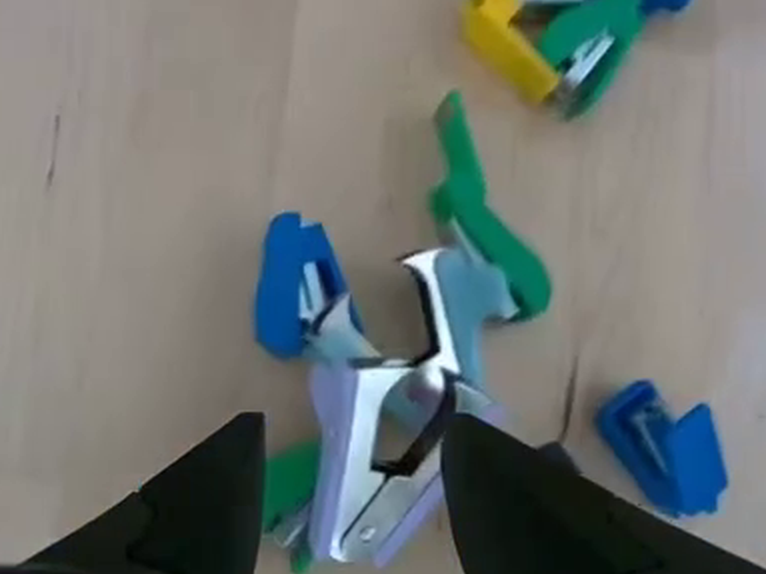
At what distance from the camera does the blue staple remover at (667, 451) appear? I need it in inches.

7.1

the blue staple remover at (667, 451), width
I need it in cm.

2.7

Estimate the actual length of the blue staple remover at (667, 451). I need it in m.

0.041

